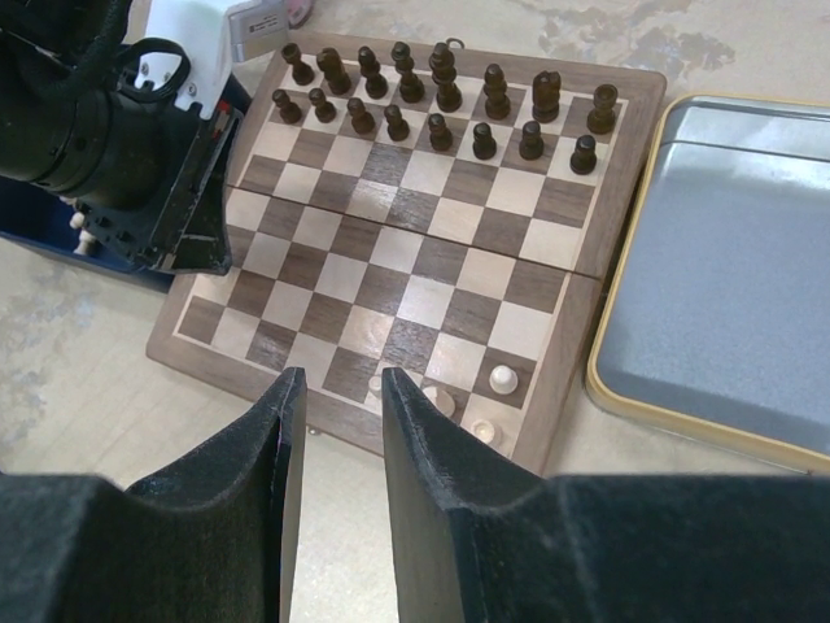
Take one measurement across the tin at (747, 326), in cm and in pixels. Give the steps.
True span ≈ 18.9 cm
Endpoints: (735, 447), (771, 103)
Span in pixels = √((771 - 735)² + (447 - 103)²) = 346 px
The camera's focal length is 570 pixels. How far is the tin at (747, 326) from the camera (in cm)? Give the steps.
Distance = focal length × true span / span in pixels = 570 × 18.9 / 346 = 31.1 cm
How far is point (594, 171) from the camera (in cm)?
35.0
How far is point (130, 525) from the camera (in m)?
0.040
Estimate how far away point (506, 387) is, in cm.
32.9
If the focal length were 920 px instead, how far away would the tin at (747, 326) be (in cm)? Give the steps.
Distance = focal length × true span / span in pixels = 920 × 18.9 / 346 = 50.3 cm
